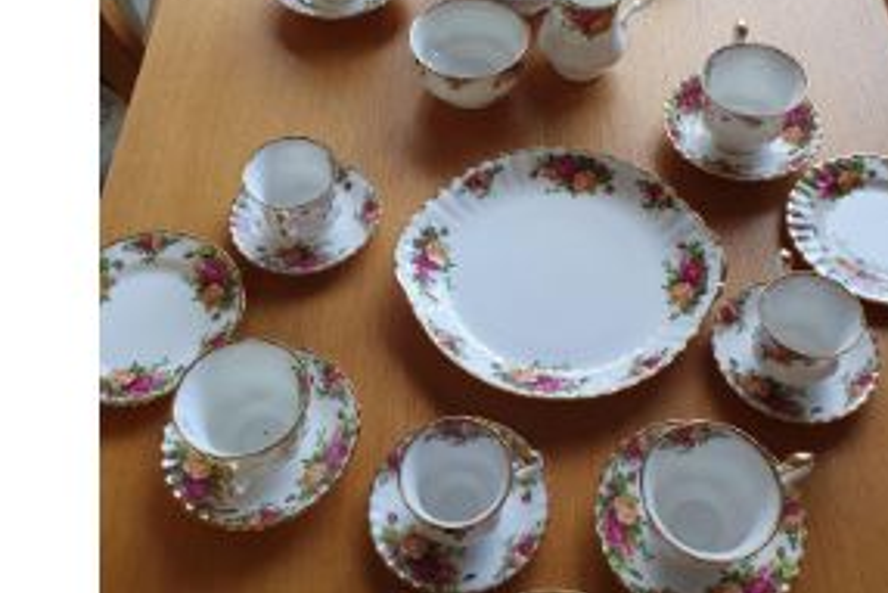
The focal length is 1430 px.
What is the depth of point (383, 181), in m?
1.175
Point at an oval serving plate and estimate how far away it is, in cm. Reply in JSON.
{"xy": [560, 271], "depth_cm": 112.6}
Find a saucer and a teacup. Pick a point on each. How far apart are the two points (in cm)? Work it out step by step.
Saucer: at (681, 579), depth: about 95.5 cm
Teacup: at (715, 492), depth: about 99.0 cm
Gap across the image: about 5.9 cm
Depth gap = 99.0 - 95.5 = 3.5 cm
Total distance = sqrt(gap across the image^2 + depth gap^2) = sqrt(5.9^2 + 3.5^2) = 6.9 cm
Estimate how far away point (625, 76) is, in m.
1.273
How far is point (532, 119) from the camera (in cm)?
123.5
